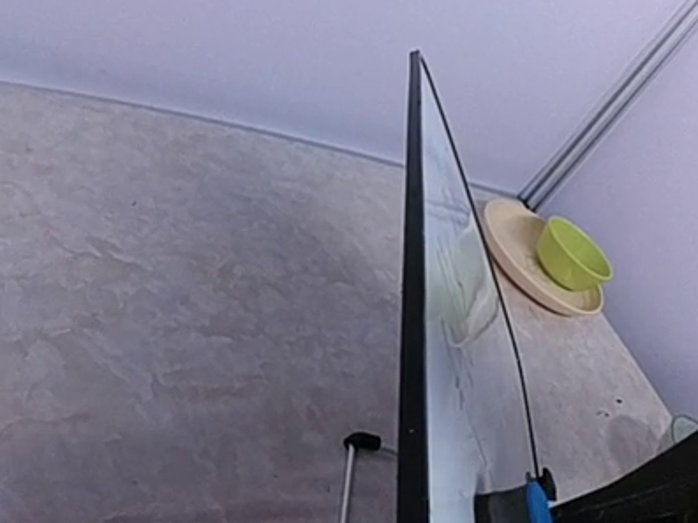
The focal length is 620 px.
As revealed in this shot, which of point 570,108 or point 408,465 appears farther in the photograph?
point 570,108

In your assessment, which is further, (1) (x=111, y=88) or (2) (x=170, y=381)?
(1) (x=111, y=88)

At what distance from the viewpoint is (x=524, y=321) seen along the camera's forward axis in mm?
670

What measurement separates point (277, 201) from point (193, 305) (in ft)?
0.602

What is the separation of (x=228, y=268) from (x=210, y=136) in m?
0.187

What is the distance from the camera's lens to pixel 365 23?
65.6cm

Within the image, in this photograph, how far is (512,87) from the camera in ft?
2.668

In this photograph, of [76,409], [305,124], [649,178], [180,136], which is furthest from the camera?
[649,178]

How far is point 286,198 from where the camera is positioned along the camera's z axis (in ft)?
1.965

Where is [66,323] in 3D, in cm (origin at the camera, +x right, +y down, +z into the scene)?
(-17.8, 3.6, 36.4)

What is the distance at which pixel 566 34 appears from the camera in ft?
2.526

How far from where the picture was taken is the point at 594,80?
0.857m

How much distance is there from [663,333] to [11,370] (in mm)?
818

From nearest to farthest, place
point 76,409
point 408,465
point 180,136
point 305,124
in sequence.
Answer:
point 408,465 → point 76,409 → point 180,136 → point 305,124

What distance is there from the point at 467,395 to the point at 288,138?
1.974 feet

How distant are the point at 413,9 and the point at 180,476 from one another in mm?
551

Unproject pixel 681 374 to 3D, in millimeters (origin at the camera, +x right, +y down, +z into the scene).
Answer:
(471, 154, 787)

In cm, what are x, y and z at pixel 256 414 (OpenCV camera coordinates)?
(-6.1, 9.8, 39.2)

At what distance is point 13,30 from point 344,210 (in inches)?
14.93

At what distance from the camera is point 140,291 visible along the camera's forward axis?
1.366ft

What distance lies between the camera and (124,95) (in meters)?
0.603

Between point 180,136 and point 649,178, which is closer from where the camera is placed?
point 180,136

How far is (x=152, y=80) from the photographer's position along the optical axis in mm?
608
